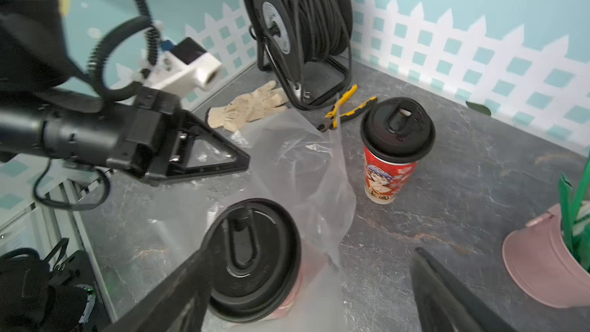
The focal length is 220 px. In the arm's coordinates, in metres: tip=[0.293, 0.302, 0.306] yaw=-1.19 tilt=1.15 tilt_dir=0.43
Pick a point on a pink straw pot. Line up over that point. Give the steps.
Pink straw pot: at (547, 274)
Where the gripper would land: (336, 314)
Offset right in the image ≈ 0.255 m
Offset up in the image ≈ 0.031 m
Image right, in the arm's axes = (cos(yaw), sin(yaw)) = (cos(-1.19), sin(-1.19)) = (0.372, -0.928)
Image up, in the arm's axes = (-sin(yaw), cos(yaw)) = (0.928, 0.372)
Move = offset right × image right + offset up × image up = 0.255 × (0.372, -0.928) + 0.031 × (0.928, 0.372) = (0.124, -0.225) m
New position = tip + move = (0.293, 0.302) + (0.124, -0.225) = (0.417, 0.077) m
Distance to move = √(0.124² + (-0.225)²) = 0.257 m
Lined up to begin with (within 0.02 m)? 0.257 ≥ 0.02, so no
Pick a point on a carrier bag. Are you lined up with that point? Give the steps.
Carrier bag: at (301, 168)
Where the gripper would land: (336, 314)
Offset right in the image ≈ -0.057 m
Offset up in the image ≈ 0.228 m
Image right, in the arm's axes = (cos(yaw), sin(yaw)) = (cos(-1.19), sin(-1.19)) = (0.372, -0.928)
Image up, in the arm's axes = (-sin(yaw), cos(yaw)) = (0.928, 0.372)
Move = offset right × image right + offset up × image up = -0.057 × (0.372, -0.928) + 0.228 × (0.928, 0.372) = (0.190, 0.138) m
New position = tip + move = (0.293, 0.302) + (0.190, 0.138) = (0.483, 0.440) m
Distance to move = √(0.190² + 0.138²) = 0.235 m
Lined up (within 0.02 m)? 0.235 ≥ 0.02, so no
